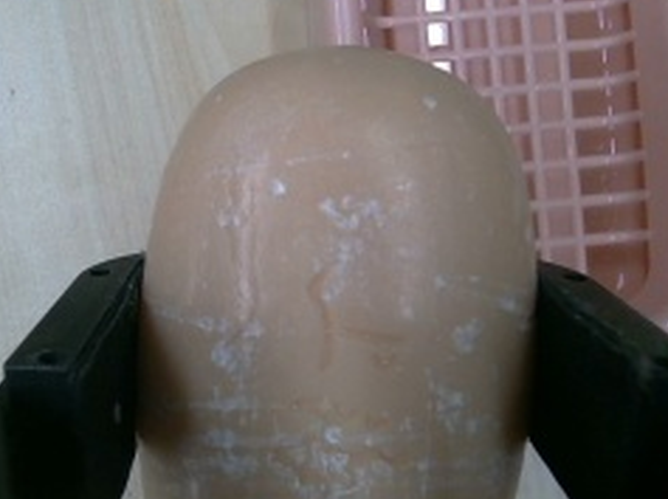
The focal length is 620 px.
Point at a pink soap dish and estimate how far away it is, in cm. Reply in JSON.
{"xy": [542, 4], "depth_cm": 15.3}
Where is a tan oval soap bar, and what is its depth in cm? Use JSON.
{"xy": [339, 274], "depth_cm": 6.8}
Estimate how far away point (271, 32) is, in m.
0.168
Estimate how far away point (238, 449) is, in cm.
7.1
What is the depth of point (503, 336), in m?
0.074
